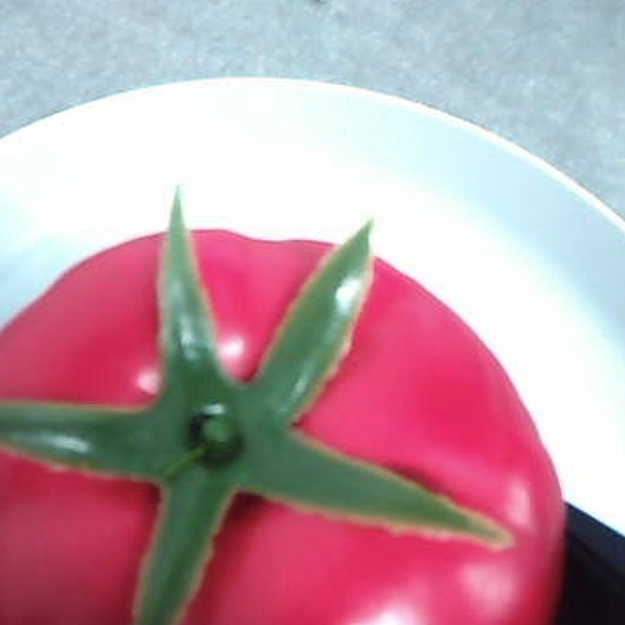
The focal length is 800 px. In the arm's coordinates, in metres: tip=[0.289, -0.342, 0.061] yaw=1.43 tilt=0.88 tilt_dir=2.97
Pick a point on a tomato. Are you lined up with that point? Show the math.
Tomato: at (323, 622)
Spot straight below the gripper: (266, 506)
Offset right in the image ≈ 0.003 m
Offset up in the image ≈ -0.024 m
Image right, in the arm's axes = (cos(yaw), sin(yaw)) = (cos(1.43), sin(1.43)) = (0.140, 0.990)
Image up, in the arm's axes = (-sin(yaw), cos(yaw)) = (-0.990, 0.140)
Move = offset right × image right + offset up × image up = 0.003 × (0.140, 0.990) + (-0.024) × (-0.990, 0.140) = (0.024, 0.000) m
Target = tip + move = (0.289, -0.342) + (0.024, 0.000) = (0.313, -0.342) m
Length of the move = √(0.024² + 0.000²) = 0.024 m
Lined up (within 0.02 m)? 0.024 ≥ 0.02, so no
